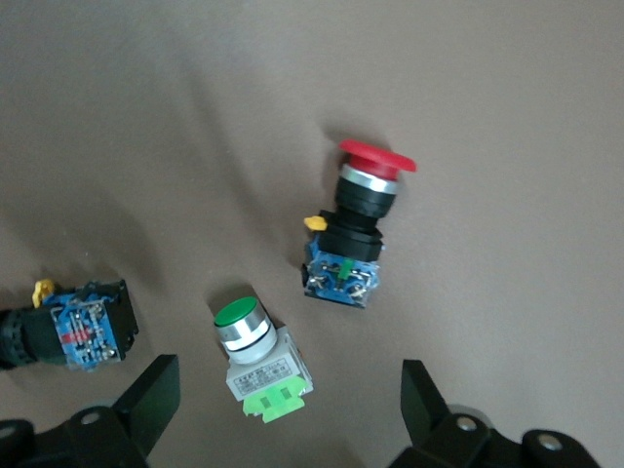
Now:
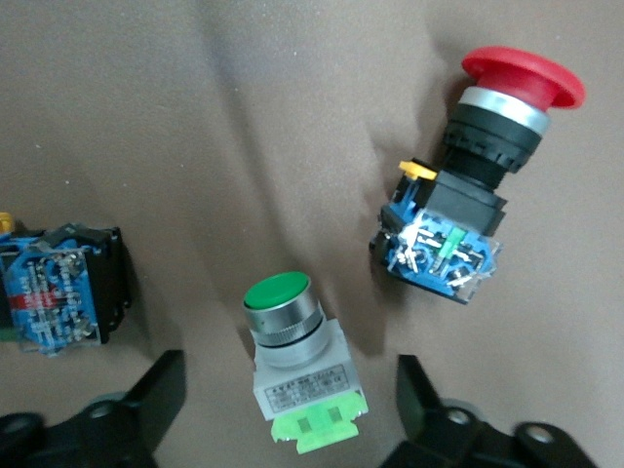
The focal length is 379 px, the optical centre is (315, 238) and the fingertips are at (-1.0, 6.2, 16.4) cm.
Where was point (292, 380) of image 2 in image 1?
[251, 372]
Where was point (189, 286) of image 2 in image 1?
[177, 314]
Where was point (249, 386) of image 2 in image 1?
[224, 379]
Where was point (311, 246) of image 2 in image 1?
[259, 278]
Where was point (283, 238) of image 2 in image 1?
[237, 275]
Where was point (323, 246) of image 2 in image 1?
[267, 276]
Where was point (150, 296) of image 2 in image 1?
[151, 324]
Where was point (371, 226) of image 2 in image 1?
[301, 258]
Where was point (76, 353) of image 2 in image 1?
[105, 368]
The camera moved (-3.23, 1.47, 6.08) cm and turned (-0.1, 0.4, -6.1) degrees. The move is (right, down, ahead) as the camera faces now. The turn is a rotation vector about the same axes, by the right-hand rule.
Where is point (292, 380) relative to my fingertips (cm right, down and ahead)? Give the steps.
Match in image 1: (251, 372)
Lens distortion: small
Without the rotation = (251, 372) rotated by (0.1, -0.4, 6.1) degrees = (234, 364)
Disparity in x = 234 − 292 = -58 px
Pixels from centre = 234 − 315 = -81 px
Depth = (focal length × move right − pixels from centre × move ahead) ÷ disparity = (379 × (-3.23) − (-81) × 6.08) ÷ (-58) = (-1224.17 − (-492.48)) ÷ (-58) = -731.69 ÷ (-58) = 12.6 cm
Right of the camera = (x − centre x) × depth ÷ focal length = (292 − 315) × 12.6 ÷ 379 = -0.8 cm
Down from the camera = (y − centre y) × depth ÷ focal length = (380 − 238) × 12.6 ÷ 379 = 4.7 cm
From the fingertips = (right, down, depth) − fingertips = (-0.8, 4.7, 12.6) − (-1.0, 6.2, 16.4) = (0.2, -1.5, -3.8) cm
Between the fingers? maybe
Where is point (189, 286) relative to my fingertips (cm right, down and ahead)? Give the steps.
Match in image 1: (177, 314)
Lens distortion: small
Without the rotation = (177, 314) rotated by (0.1, -0.4, 6.1) degrees = (167, 298)
Disparity in x = 167 − 189 = -22 px
Pixels from centre = 167 − 315 = -148 px
Depth = (focal length × move right − pixels from centre × move ahead) ÷ disparity = (379 × (-3.23) − (-148) × 6.08) ÷ (-22) = (-1224.17 − (-899.84)) ÷ (-22) = -324.33 ÷ (-22) = 14.7 cm
Right of the camera = (x − centre x) × depth ÷ focal length = (189 − 315) × 14.7 ÷ 379 = -4.9 cm
Down from the camera = (y − centre y) × depth ÷ focal length = (286 − 238) × 14.7 ÷ 379 = 1.9 cm
From the fingertips = (right, down, depth) − fingertips = (-4.9, 1.9, 14.7) − (-1.0, 6.2, 16.4) = (-3.9, -4.3, -1.7) cm
Between the fingers? no
